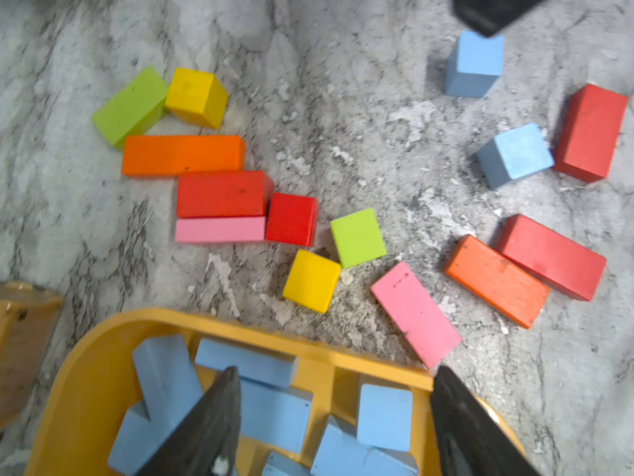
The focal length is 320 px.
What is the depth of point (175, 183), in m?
0.239
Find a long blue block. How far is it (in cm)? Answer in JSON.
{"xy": [260, 366], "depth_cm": 18.8}
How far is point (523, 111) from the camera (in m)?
0.235
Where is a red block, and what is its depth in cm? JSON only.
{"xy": [555, 258], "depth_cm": 20.3}
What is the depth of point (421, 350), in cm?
19.9
